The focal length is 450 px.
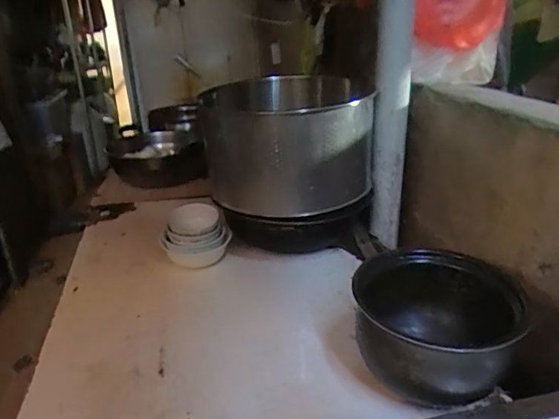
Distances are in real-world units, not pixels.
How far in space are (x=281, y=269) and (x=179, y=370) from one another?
0.321 metres

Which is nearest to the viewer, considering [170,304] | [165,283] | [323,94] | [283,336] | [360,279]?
[360,279]

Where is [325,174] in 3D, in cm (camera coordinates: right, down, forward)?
(9.7, -7.4, 94.5)

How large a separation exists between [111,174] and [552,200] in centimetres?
129.4

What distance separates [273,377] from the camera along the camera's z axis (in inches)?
27.96

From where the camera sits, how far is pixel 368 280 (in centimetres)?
70.6

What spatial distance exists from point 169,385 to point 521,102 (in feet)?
2.579

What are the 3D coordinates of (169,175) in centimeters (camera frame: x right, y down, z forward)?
(-35.7, -11.0, 144.7)

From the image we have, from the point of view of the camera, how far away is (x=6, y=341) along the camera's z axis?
1887 millimetres

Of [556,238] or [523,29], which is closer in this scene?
[556,238]

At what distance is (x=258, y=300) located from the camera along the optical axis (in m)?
0.898

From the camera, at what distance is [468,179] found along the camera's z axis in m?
0.955

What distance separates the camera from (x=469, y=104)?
0.878 metres

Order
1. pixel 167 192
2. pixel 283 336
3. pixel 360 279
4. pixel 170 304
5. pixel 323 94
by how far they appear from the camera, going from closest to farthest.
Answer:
pixel 360 279
pixel 283 336
pixel 170 304
pixel 323 94
pixel 167 192

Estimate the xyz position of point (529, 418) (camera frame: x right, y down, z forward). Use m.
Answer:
(0.306, 0.256, 0.558)

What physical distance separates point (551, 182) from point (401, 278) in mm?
272

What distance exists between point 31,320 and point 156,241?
4.486ft

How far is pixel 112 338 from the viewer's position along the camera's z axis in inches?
31.61

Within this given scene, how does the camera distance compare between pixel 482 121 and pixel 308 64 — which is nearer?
pixel 482 121

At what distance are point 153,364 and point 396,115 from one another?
73.3cm

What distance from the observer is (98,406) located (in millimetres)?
684

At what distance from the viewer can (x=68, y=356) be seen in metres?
0.760

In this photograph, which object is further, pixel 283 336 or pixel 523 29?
pixel 523 29
